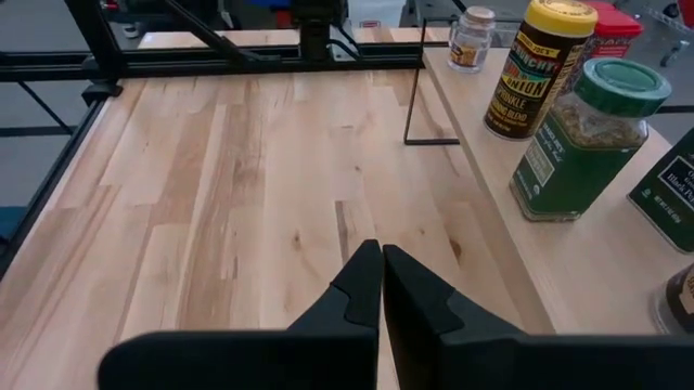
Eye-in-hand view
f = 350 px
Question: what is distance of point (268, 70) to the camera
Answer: 0.661 m.

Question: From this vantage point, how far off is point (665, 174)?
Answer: 0.252 m.

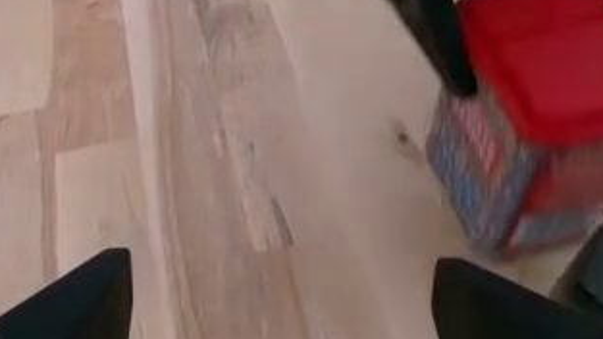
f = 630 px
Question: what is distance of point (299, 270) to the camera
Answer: 0.271 m.

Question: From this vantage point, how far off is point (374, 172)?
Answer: 0.302 m.

